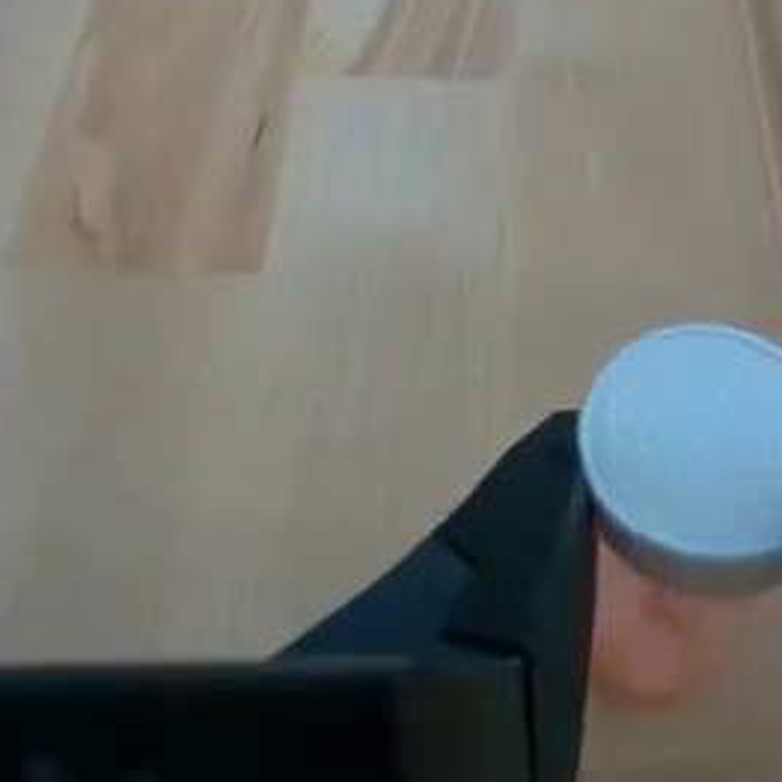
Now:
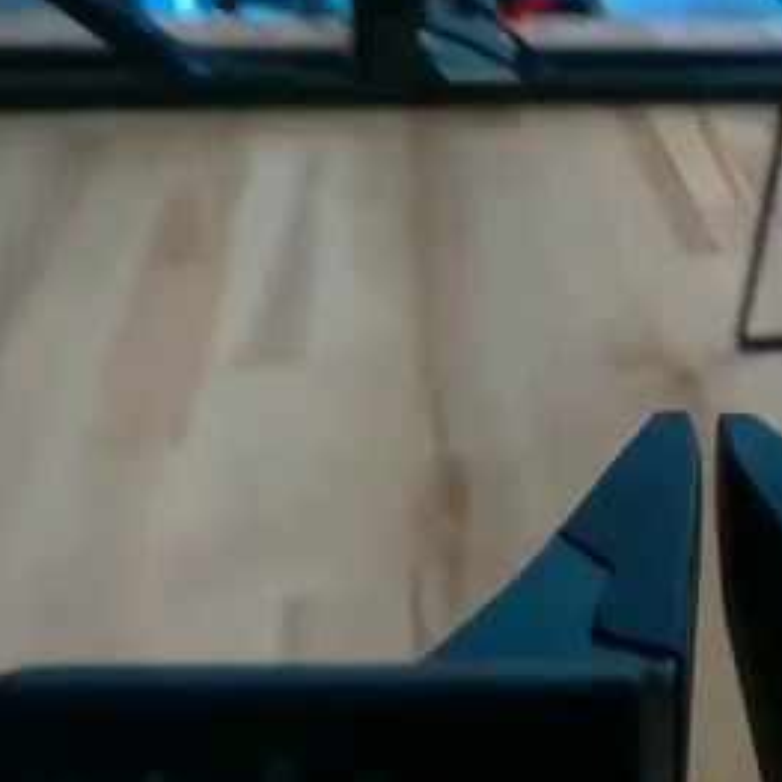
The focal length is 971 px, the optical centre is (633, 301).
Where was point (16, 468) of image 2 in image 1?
out of view
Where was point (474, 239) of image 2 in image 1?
out of view
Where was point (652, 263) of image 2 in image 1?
out of view
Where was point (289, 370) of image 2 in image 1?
[480, 90]
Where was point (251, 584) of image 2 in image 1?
hidden
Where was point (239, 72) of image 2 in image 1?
out of view
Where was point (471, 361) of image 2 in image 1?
out of view
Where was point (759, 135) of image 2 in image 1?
out of view
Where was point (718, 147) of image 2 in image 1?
out of view
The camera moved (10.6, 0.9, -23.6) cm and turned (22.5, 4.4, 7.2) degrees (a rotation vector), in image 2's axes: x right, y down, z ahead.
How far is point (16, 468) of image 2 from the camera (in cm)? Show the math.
Same point in image 1: out of view, so can't triangulate
Estimated depth ≈ 36.8 cm
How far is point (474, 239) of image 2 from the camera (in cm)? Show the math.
Same point in image 1: out of view, so can't triangulate
Estimated depth ≈ 53.3 cm
